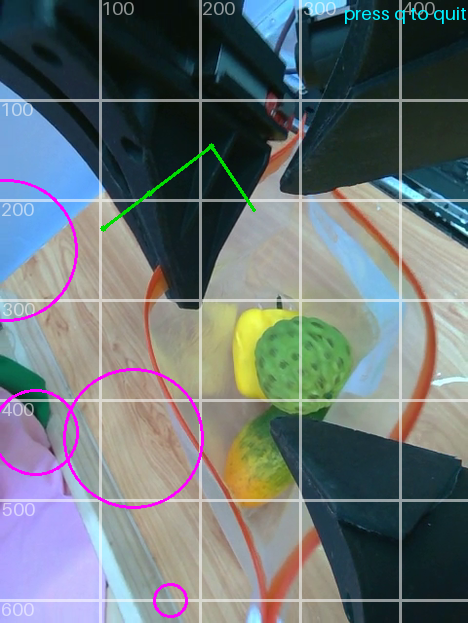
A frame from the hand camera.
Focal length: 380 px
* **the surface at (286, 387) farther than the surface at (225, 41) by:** 6.6 in
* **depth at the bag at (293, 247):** 17.8 in
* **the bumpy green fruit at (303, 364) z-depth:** 11.1 in
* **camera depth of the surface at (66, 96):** 4.6 in
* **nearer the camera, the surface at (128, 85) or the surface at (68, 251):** the surface at (128, 85)
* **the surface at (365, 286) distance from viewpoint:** 15.8 in
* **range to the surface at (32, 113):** 21.2 in
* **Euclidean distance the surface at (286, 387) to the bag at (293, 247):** 8.5 in
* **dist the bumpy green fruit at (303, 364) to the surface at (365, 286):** 6.3 in
